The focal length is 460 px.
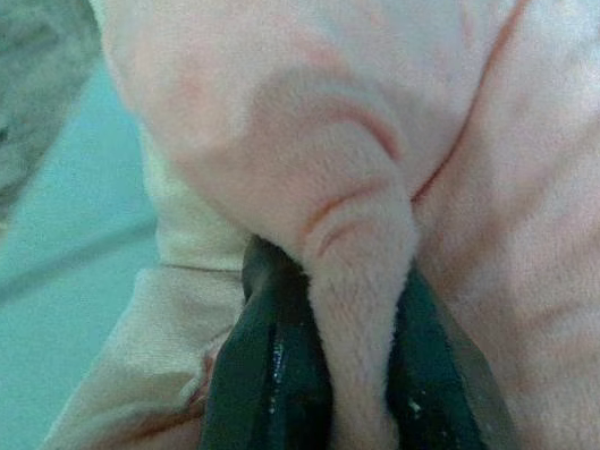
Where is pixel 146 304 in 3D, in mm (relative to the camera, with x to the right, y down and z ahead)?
(-36, 19, 108)

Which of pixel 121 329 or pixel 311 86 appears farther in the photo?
pixel 121 329

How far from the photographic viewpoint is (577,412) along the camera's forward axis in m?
0.072

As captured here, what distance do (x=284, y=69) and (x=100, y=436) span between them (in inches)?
2.63

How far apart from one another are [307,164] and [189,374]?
51mm

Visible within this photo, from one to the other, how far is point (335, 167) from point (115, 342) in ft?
0.233

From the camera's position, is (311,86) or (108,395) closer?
(311,86)

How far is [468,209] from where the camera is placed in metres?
0.094

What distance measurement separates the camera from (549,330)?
8.2cm

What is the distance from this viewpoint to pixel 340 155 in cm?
6.3

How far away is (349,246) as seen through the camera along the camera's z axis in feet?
0.198

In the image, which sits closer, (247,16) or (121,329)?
(247,16)

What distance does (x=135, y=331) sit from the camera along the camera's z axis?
102mm

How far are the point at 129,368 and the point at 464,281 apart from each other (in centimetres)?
6.9

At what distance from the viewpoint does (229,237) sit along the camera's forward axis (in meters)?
0.093

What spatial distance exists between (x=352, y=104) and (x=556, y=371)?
56mm

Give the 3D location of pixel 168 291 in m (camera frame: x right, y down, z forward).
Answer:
(-0.031, 0.016, 0.109)

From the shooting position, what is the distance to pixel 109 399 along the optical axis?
8.9cm

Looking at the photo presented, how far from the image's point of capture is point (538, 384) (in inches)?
2.97

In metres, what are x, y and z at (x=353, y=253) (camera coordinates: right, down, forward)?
(0.007, 0.004, 0.060)

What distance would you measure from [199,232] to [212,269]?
0.042 ft
